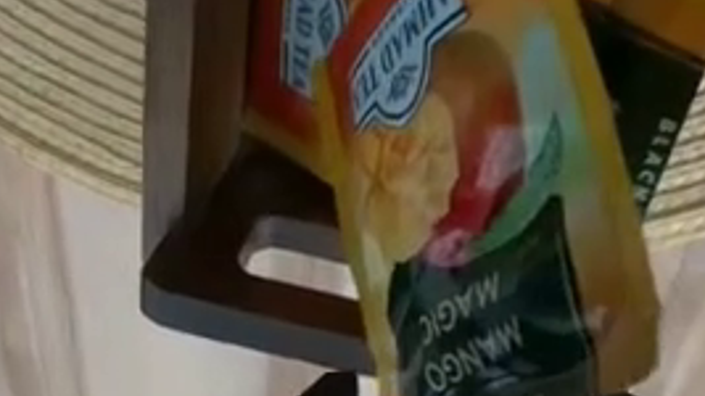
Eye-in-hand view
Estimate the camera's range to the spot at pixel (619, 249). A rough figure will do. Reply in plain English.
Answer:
I'd estimate 9cm.
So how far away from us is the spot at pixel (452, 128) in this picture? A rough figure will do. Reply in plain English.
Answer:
Maybe 11cm.
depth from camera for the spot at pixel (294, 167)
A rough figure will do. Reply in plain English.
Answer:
18cm.
